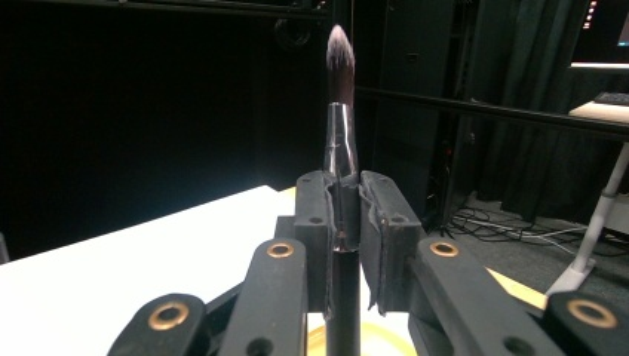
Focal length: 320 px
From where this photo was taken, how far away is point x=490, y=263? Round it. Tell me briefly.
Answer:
It's about 5 feet away.
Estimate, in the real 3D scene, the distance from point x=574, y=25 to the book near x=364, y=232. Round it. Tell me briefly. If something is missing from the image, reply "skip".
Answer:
skip
